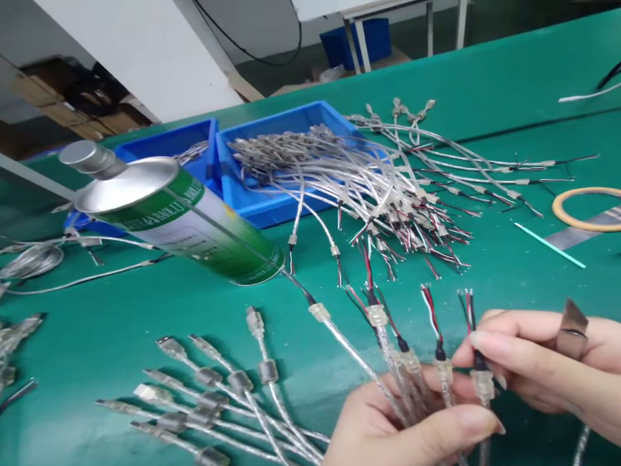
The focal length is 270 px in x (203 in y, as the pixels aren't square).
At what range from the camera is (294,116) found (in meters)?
0.62

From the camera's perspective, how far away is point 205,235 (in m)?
0.27

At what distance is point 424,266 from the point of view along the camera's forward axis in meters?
0.29

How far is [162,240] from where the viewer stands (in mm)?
269

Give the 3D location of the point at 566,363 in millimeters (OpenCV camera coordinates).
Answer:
(108, 73, 88)

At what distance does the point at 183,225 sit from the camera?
259mm

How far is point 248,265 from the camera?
12.99 inches

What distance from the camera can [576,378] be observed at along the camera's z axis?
0.08 metres

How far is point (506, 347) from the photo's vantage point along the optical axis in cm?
10.4

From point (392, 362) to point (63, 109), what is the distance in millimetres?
3240

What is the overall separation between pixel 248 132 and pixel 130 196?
48.2 centimetres

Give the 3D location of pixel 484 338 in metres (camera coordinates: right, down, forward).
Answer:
(0.084, 0.069, 0.111)

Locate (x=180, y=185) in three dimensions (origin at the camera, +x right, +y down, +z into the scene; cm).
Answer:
(-9.8, -4.8, 24.6)

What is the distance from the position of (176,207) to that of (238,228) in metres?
0.07

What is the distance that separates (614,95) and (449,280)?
0.59m

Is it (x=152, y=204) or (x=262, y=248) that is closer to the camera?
(x=152, y=204)

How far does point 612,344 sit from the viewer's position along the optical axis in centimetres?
8.7

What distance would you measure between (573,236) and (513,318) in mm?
241

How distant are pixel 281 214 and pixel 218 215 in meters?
0.15
